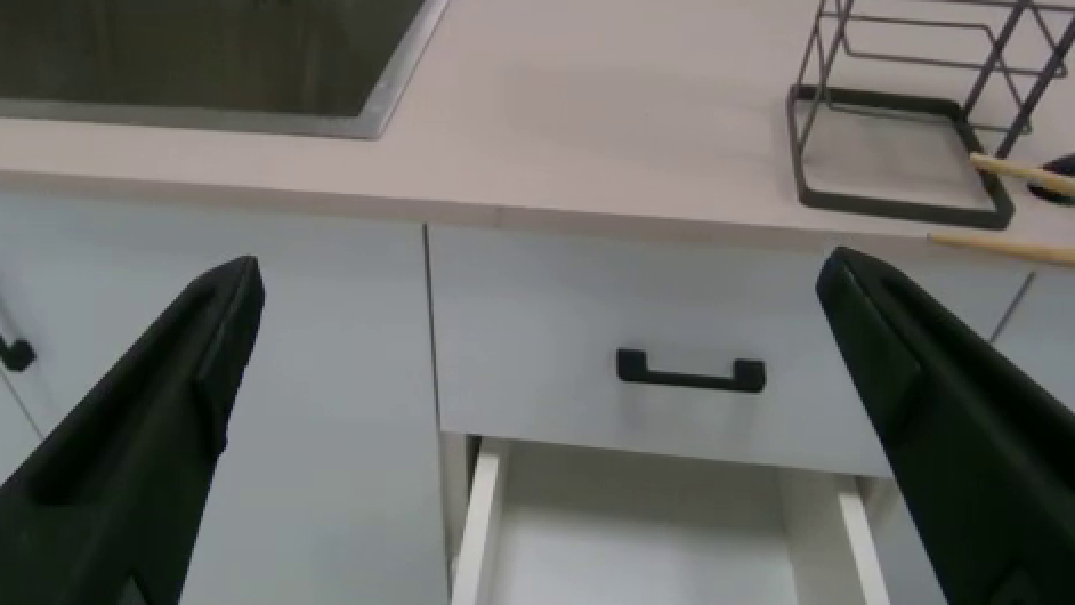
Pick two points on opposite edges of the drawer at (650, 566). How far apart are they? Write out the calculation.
Real size ≈ 31.9 cm
Endpoints: (457, 566), (877, 566)
Apparent size = 877 − 457 = 420 px
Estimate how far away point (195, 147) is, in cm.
48.0
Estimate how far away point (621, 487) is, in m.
0.75
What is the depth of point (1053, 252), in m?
0.41
